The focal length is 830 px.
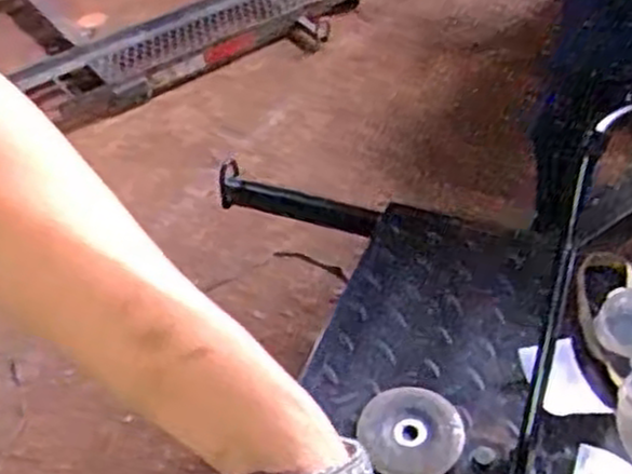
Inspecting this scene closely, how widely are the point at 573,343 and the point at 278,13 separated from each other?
1.699 metres

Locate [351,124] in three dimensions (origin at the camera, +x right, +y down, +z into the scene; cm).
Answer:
(8.5, -26.5, 196.0)

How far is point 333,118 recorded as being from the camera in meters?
1.986

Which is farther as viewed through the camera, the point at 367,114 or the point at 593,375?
the point at 367,114

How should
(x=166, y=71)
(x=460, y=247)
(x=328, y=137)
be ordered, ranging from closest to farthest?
(x=460, y=247) → (x=328, y=137) → (x=166, y=71)

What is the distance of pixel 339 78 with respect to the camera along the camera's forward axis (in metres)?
2.078

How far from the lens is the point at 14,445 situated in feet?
4.659

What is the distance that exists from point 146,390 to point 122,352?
19 millimetres

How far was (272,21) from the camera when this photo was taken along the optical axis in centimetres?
224.2

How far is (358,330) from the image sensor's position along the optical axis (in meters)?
0.863

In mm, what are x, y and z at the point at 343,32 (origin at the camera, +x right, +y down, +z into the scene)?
(71, -533, 2169)

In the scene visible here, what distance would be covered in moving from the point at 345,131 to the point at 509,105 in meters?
0.385

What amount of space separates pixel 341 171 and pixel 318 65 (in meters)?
0.358

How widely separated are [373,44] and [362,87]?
0.130 m

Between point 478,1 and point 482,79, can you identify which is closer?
point 482,79

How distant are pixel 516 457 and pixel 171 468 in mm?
795

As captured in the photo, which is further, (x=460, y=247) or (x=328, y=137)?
(x=328, y=137)

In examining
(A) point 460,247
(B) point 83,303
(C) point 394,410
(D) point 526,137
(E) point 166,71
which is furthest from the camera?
(E) point 166,71

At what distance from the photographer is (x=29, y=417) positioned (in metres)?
1.462

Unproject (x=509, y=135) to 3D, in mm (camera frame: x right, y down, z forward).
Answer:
(414, -217, 1764)

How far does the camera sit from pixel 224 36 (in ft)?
7.266

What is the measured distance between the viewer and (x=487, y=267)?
2.830 ft

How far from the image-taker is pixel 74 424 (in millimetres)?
1448
